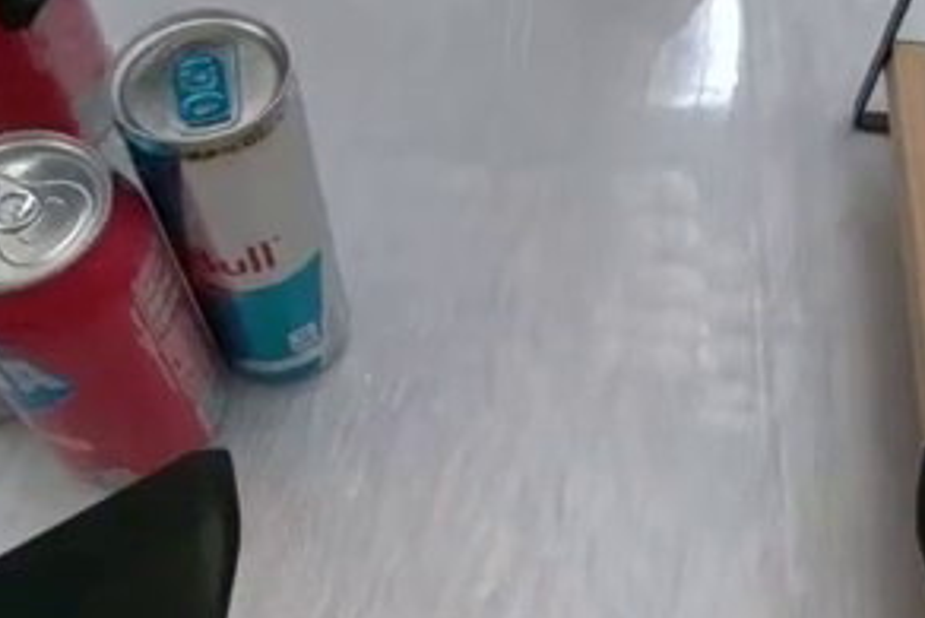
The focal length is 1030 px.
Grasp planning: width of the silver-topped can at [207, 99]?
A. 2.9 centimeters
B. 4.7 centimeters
B

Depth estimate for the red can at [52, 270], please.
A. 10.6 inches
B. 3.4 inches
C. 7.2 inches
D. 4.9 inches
A

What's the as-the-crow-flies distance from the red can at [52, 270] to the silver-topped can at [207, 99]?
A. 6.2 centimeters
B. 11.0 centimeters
A

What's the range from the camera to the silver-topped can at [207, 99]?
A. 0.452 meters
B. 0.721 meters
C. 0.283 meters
C

